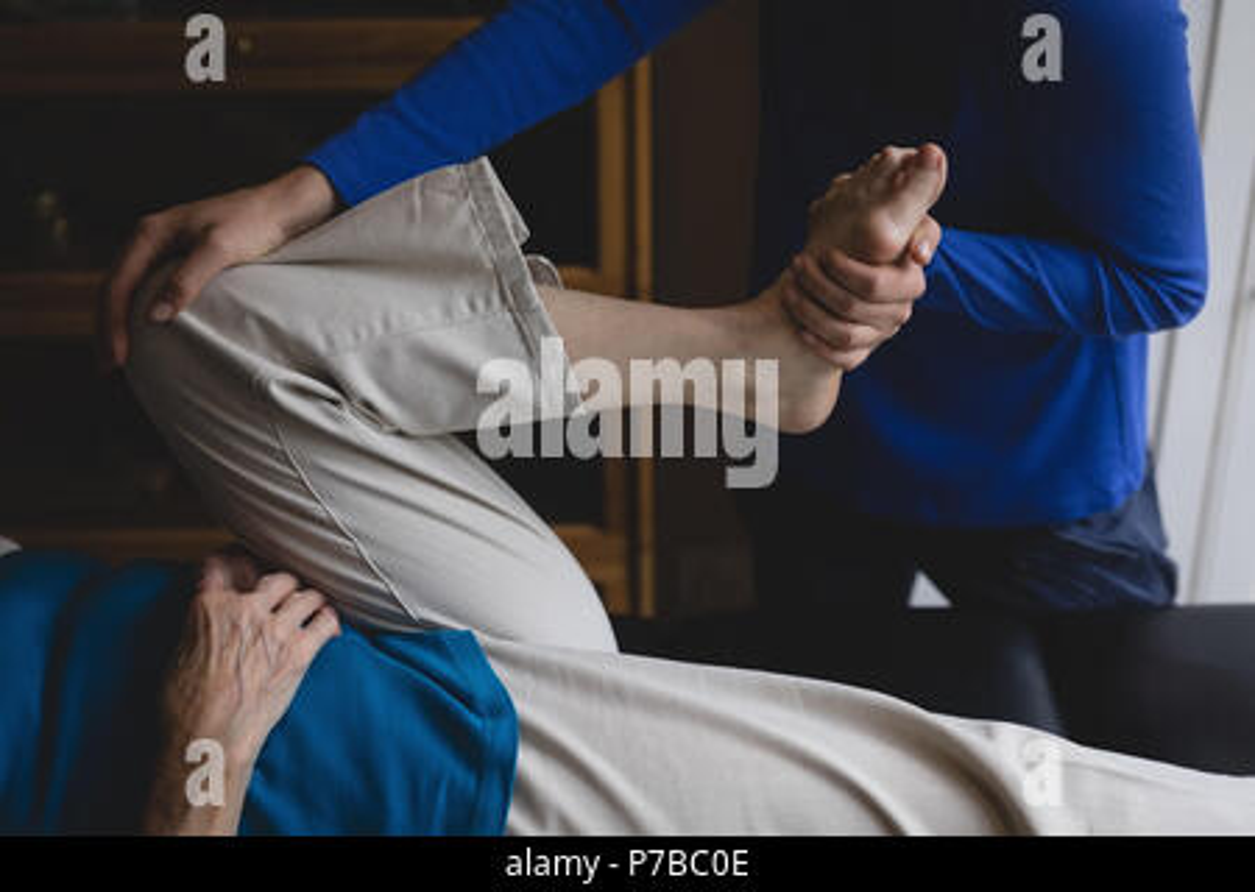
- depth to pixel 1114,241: 1.119 metres.
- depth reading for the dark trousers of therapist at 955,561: 1.384 metres.
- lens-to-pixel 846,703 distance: 1.121 metres.
